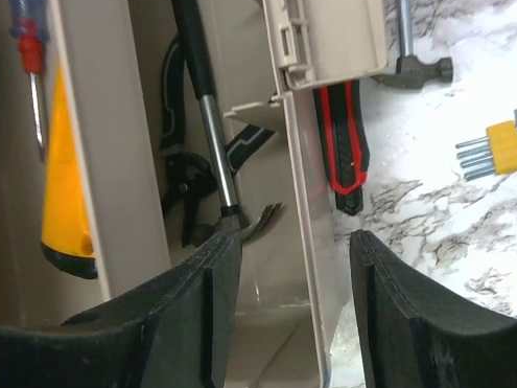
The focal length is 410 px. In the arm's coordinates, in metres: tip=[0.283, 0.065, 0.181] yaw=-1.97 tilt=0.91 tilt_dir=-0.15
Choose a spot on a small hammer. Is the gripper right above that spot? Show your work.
Small hammer: pixel (408, 32)
Going straight down, the gripper lands at: (371, 212)
Error right in the image ~ 0.030 m
Error up in the image ~ 0.129 m
Image right, in the arm's axes = (cos(yaw), sin(yaw)) = (cos(-1.97), sin(-1.97)) = (-0.389, -0.921)
Image up, in the arm's axes = (-sin(yaw), cos(yaw)) = (0.921, -0.389)
Move = error right * image right + error up * image up = 0.030 * (-0.389, -0.921) + 0.129 * (0.921, -0.389) = (0.107, -0.078) m
Target = tip + move = (0.283, 0.065) + (0.107, -0.078) = (0.390, -0.013) m
Distance to move = sqrt(0.107**2 + (-0.078)**2) = 0.132 m
Lined up (within 0.02 m)? 0.132 >= 0.02, so no
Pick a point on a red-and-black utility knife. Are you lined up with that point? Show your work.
Red-and-black utility knife: pixel (341, 160)
Going straight down, the gripper lands at: (371, 212)
Error right in the image ~ -0.018 m
Error up in the image ~ 0.038 m
Image right, in the arm's axes = (cos(yaw), sin(yaw)) = (cos(-1.97), sin(-1.97)) = (-0.389, -0.921)
Image up, in the arm's axes = (-sin(yaw), cos(yaw)) = (0.921, -0.389)
Move = error right * image right + error up * image up = -0.018 * (-0.389, -0.921) + 0.038 * (0.921, -0.389) = (0.042, 0.002) m
Target = tip + move = (0.283, 0.065) + (0.042, 0.002) = (0.325, 0.067) m
Distance to move = sqrt(0.042**2 + 0.002**2) = 0.042 m
Lined up (within 0.02 m)? 0.042 >= 0.02, so no
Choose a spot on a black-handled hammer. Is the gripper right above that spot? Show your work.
Black-handled hammer: pixel (197, 82)
Going straight down, the gripper lands at: (371, 212)
Error right in the image ~ -0.133 m
Error up in the image ~ 0.104 m
Image right, in the arm's axes = (cos(yaw), sin(yaw)) = (cos(-1.97), sin(-1.97)) = (-0.389, -0.921)
Image up, in the arm's axes = (-sin(yaw), cos(yaw)) = (0.921, -0.389)
Move = error right * image right + error up * image up = -0.133 * (-0.389, -0.921) + 0.104 * (0.921, -0.389) = (0.148, 0.082) m
Target = tip + move = (0.283, 0.065) + (0.148, 0.082) = (0.431, 0.147) m
Distance to move = sqrt(0.148**2 + 0.082**2) = 0.169 m
Lined up (within 0.02 m)? 0.169 >= 0.02, so no
